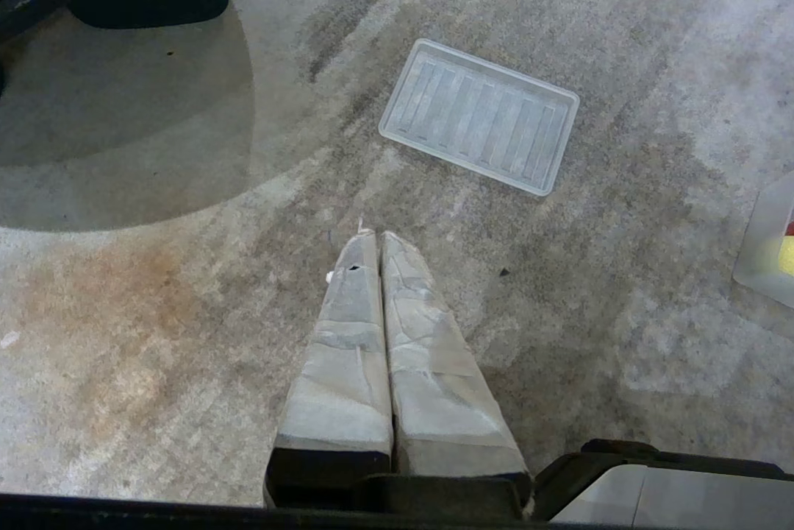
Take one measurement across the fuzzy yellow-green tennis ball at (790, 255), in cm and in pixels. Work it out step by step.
True size ≈ 5.1 cm
Edges: (790, 236), (790, 274)
Size in the image = 274 − 236 = 38 px
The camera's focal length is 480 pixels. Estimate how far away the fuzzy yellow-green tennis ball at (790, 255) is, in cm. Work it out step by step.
Distance = focal length × true size / size in the image = 480 × 5.1 / 38 = 64.4 cm
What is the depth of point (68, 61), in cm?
74.3
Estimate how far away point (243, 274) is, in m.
0.663
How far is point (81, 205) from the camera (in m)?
0.686
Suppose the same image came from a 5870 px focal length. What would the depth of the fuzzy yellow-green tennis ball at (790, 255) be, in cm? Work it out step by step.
Distance = focal length × true size / size in the image = 5870 × 5.1 / 38 = 787.8 cm
